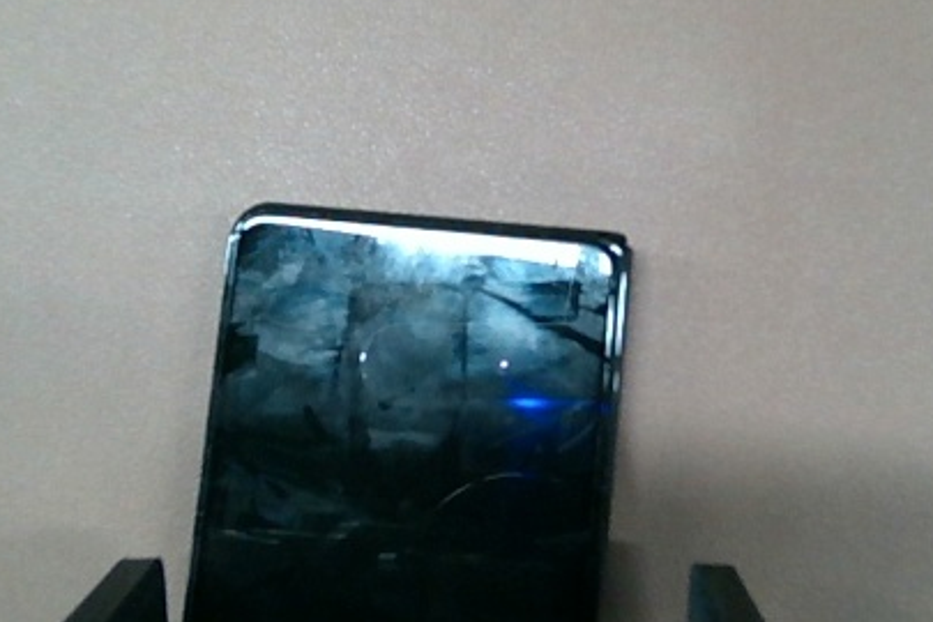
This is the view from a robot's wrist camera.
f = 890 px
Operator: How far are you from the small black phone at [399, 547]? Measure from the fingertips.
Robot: Estimated at 15 mm.
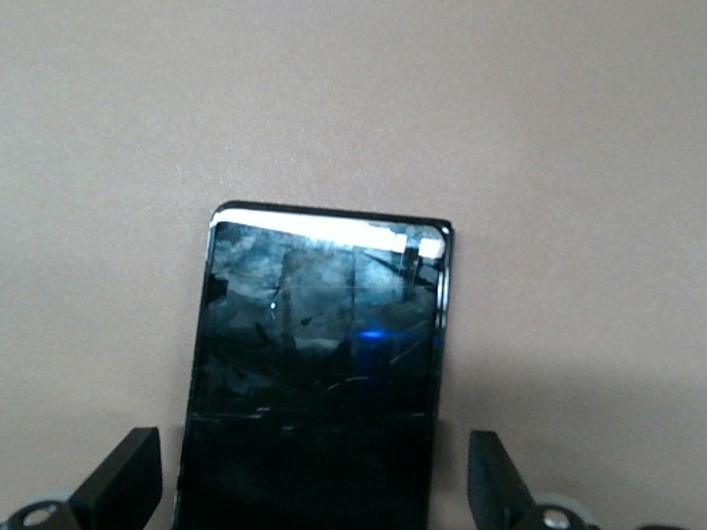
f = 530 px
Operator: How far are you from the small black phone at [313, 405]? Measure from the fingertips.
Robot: Estimated at 20 mm.
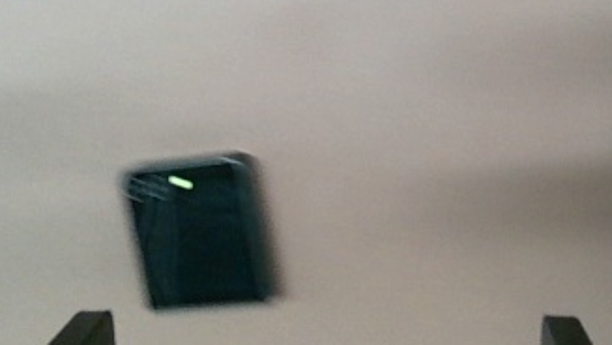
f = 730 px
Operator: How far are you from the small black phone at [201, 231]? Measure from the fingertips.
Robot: Estimated at 249 mm.
